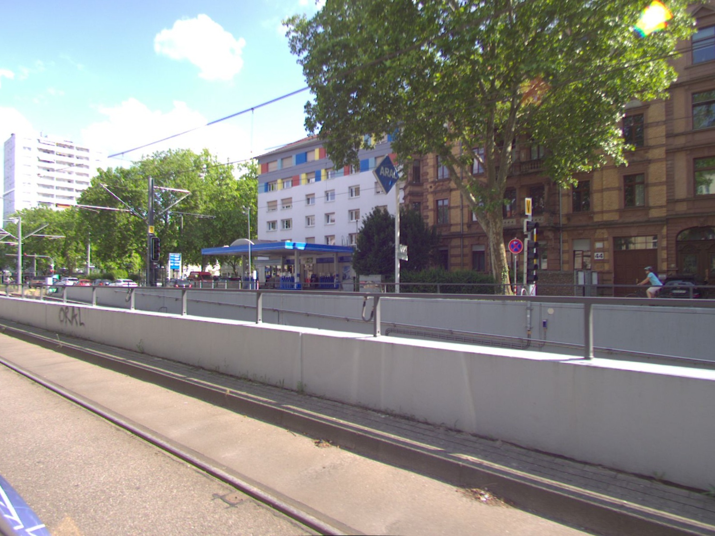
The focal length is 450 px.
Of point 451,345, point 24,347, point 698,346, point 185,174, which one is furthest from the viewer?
point 185,174

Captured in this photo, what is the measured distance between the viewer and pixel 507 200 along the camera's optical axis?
18271mm

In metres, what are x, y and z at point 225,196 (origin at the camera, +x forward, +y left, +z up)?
(69.42, 20.65, 10.89)

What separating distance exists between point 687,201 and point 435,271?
14.6m

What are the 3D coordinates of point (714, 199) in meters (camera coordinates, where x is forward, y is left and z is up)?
(24.58, -19.51, 3.64)

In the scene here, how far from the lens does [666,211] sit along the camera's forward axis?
2589 cm

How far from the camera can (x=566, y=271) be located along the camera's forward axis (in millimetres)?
28414

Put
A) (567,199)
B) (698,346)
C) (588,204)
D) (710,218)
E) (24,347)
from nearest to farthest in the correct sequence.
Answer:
(698,346)
(24,347)
(710,218)
(567,199)
(588,204)

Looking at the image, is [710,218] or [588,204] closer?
[710,218]

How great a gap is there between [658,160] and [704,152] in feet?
7.02

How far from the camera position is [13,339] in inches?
437

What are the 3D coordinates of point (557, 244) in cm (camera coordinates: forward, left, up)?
(2958, -1322, 152)

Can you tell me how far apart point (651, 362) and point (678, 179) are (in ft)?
69.6

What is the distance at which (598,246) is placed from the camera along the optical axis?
92.8 ft

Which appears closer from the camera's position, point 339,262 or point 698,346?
point 698,346

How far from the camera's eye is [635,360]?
32.1ft

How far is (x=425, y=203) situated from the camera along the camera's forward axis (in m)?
36.5

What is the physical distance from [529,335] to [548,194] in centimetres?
2775

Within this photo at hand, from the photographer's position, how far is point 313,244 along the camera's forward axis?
2306 inches

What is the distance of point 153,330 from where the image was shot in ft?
24.7

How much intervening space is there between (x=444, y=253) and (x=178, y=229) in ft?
191

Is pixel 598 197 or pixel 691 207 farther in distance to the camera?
pixel 598 197

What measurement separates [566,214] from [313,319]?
20.9 metres
